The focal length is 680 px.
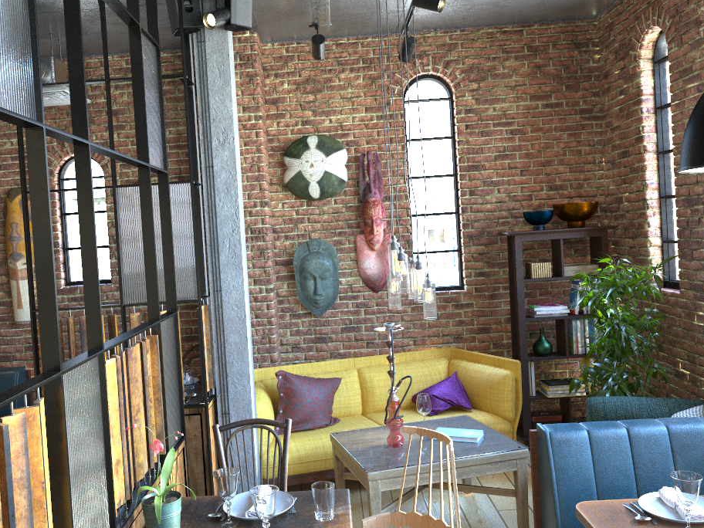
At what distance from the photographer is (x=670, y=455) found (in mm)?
3046

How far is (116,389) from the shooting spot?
7.48 ft

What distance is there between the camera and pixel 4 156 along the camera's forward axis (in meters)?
5.41

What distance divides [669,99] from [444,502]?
3.08 meters

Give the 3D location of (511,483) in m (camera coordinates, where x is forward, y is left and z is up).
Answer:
(4.66, -1.06, -1.47)

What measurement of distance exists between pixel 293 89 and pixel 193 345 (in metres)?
2.25

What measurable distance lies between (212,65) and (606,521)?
3065 millimetres

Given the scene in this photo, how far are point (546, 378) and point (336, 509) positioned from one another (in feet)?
11.5

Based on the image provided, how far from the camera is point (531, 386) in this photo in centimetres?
534

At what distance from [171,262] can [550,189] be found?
11.4ft

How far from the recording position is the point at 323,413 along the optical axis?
15.8 ft

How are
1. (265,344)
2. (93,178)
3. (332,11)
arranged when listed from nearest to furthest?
(332,11)
(265,344)
(93,178)

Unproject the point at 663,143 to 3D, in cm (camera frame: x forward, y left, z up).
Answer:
(488, -216, 84)

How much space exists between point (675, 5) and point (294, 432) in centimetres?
368

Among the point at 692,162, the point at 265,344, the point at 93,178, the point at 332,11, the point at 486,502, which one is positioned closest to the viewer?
the point at 692,162

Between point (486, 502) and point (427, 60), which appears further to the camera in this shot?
point (427, 60)

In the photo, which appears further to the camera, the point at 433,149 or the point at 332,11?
the point at 433,149

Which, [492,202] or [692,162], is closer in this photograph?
[692,162]

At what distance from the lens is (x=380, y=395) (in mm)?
5179

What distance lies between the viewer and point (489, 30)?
5499mm

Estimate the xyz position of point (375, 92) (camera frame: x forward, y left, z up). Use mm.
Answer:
(5485, -184, 1385)

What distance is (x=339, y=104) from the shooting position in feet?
18.0

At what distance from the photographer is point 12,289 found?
5382mm
